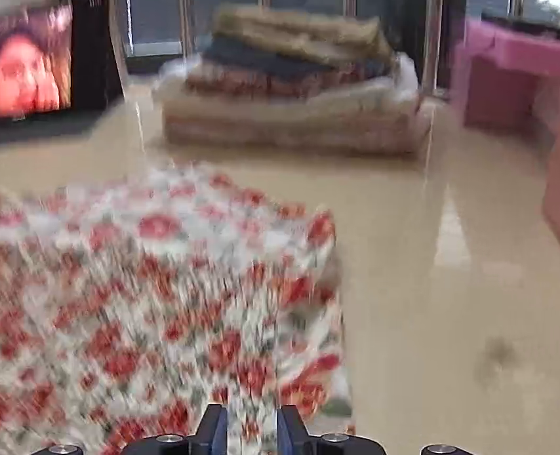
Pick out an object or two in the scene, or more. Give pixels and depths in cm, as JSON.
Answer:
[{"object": "glossy beige floor", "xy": [458, 295], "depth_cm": 28.1}]

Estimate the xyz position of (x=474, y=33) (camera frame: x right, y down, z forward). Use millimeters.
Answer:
(259, -266, 584)

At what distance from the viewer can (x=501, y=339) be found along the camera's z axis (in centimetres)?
24.6

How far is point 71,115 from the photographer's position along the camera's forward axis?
0.645 m

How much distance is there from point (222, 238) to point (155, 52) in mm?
602

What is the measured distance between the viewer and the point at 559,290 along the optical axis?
28.6 centimetres

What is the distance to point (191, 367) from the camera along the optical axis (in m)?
0.225

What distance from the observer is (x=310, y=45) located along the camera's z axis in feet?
1.492

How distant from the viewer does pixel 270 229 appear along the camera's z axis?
0.348 m

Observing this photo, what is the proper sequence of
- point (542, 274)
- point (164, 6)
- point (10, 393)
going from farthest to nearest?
1. point (164, 6)
2. point (542, 274)
3. point (10, 393)

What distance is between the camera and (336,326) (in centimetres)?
25.2

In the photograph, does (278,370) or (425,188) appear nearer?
(278,370)

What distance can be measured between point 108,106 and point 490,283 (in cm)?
57.8

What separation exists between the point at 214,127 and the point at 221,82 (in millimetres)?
47

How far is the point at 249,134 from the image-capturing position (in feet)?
1.569

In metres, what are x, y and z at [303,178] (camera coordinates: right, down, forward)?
(0.021, -0.043, 0.432)

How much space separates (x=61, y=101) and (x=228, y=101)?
0.322 metres

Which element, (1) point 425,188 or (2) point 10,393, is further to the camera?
(1) point 425,188
